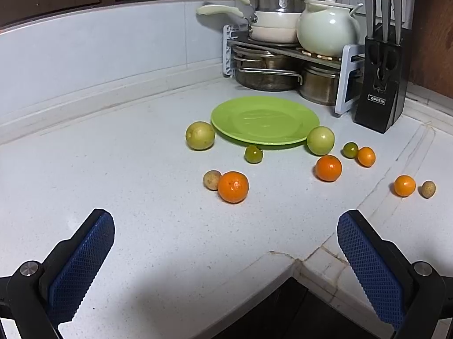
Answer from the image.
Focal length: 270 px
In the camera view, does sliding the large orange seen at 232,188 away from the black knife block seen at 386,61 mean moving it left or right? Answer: left
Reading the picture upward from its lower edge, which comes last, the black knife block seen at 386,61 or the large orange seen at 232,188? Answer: the black knife block
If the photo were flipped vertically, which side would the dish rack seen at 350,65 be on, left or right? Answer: right
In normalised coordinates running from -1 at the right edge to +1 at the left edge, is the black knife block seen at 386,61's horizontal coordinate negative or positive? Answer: negative
